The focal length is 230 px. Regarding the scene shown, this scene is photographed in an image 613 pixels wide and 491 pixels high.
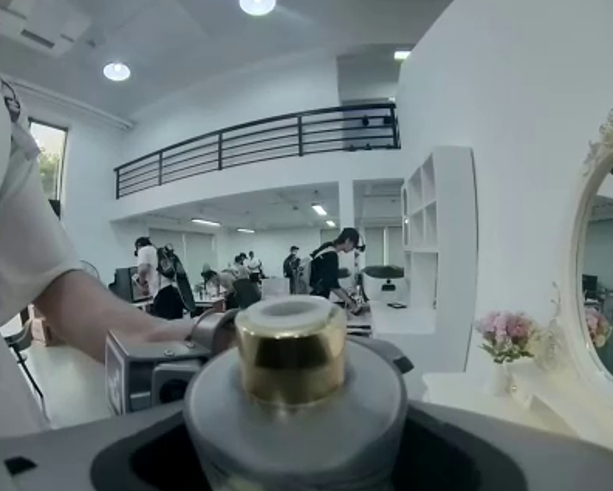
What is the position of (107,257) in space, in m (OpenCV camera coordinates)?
(-4.334, 0.101, 4.194)

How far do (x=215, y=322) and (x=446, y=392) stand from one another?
2.895ft

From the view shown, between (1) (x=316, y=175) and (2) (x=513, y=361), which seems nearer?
(2) (x=513, y=361)

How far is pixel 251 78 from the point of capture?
4.016m

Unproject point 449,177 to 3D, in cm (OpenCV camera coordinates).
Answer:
(82.3, -41.8, 125.1)

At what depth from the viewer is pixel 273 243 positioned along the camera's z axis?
543.7 centimetres

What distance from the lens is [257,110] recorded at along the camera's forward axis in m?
3.933

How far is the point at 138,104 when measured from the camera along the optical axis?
4262 millimetres

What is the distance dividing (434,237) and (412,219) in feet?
1.550

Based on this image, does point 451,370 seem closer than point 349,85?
Yes

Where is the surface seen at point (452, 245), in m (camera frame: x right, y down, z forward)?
(0.837, -0.024, 1.232)

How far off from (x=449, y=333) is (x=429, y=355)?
0.183 meters

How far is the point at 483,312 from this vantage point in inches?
42.16

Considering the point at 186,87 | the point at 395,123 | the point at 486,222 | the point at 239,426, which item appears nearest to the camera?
the point at 239,426

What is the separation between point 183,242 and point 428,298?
5.355 metres

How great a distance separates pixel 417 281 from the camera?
180.5 centimetres

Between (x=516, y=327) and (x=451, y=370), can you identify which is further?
(x=451, y=370)

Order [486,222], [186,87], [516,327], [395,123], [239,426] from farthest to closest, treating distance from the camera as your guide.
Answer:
[186,87]
[395,123]
[486,222]
[516,327]
[239,426]

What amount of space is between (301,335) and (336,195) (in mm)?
4174

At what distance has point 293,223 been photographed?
532.5 cm

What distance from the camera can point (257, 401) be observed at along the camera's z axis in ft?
0.219

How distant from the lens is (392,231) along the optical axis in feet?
16.677
